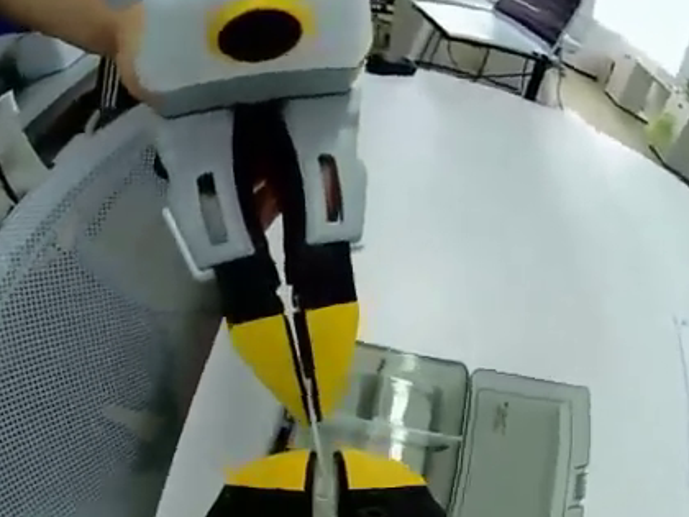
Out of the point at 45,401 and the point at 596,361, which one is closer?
the point at 45,401

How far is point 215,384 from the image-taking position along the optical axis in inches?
9.70

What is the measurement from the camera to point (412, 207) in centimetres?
37.7

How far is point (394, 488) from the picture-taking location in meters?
0.075

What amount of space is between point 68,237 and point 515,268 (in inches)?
16.16

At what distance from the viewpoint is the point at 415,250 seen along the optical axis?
34.1 centimetres

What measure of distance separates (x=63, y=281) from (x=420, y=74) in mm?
683

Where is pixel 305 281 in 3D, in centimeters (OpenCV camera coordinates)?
(-1.4, 0.8, 12.2)

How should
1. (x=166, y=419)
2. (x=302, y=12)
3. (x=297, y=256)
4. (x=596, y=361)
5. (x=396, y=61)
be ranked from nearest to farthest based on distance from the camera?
(x=302, y=12) → (x=297, y=256) → (x=166, y=419) → (x=596, y=361) → (x=396, y=61)

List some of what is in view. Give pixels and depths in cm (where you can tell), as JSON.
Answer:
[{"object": "divider", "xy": [317, 435]}, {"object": "fixture", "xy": [409, 398], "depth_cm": 25.0}, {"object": "large white table", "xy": [532, 225], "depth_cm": 38.2}, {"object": "grey mesh chair", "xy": [40, 439]}]

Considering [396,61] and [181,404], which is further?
[396,61]

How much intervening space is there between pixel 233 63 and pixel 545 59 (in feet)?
2.527

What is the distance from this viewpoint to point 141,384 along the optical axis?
239 millimetres

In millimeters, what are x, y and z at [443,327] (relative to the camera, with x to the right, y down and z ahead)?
(88, 59, 293)

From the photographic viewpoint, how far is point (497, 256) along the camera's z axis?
1.137 ft

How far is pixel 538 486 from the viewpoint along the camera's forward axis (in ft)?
0.616

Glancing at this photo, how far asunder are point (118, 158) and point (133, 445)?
237 mm

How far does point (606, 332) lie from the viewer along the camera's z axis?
0.988ft
